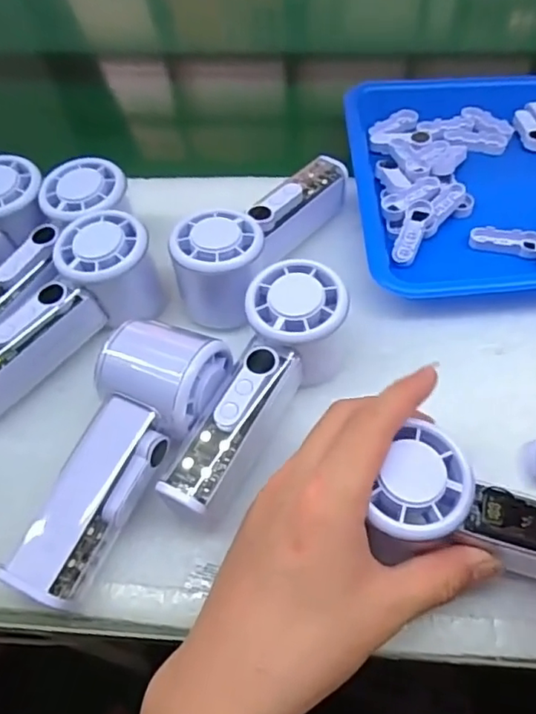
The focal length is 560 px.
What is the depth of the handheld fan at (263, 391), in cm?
31.3
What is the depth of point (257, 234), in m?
0.360
